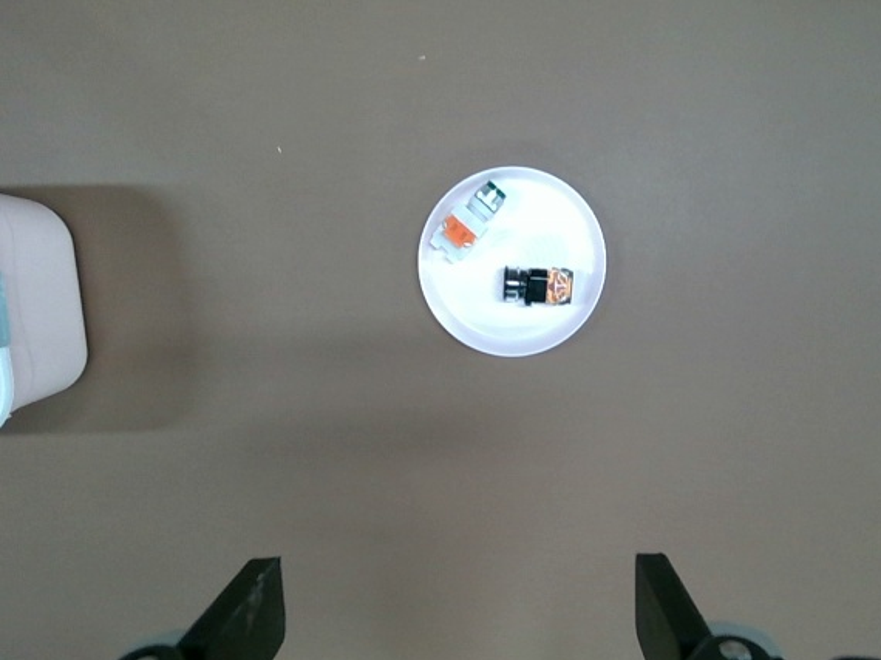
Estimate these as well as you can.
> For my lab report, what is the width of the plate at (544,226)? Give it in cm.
18.3 centimeters
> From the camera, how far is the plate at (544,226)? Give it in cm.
59.2 centimeters
